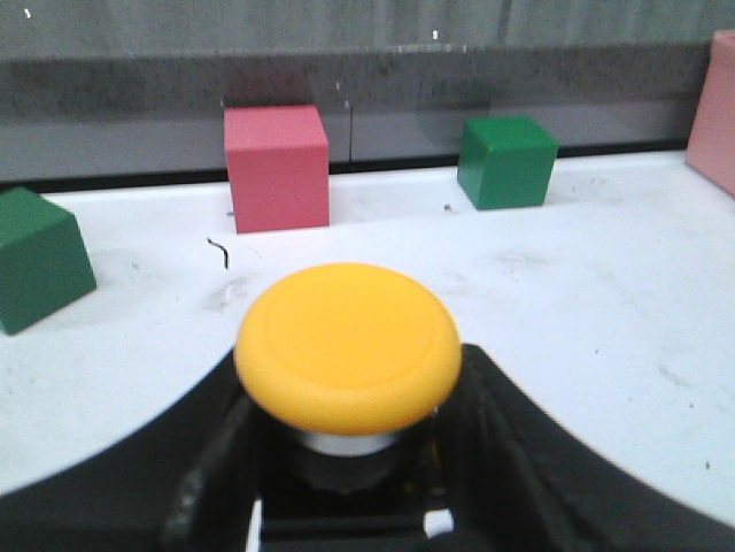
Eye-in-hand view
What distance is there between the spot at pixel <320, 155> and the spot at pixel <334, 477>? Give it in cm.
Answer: About 25.3 cm
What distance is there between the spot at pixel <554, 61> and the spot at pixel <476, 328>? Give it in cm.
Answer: About 21.9 cm
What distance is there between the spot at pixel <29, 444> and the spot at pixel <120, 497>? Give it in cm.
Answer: About 20.0 cm
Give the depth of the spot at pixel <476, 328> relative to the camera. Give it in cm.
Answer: About 28.9 cm
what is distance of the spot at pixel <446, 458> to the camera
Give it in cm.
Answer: About 10.5 cm
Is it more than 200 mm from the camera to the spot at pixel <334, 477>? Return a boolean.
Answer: False
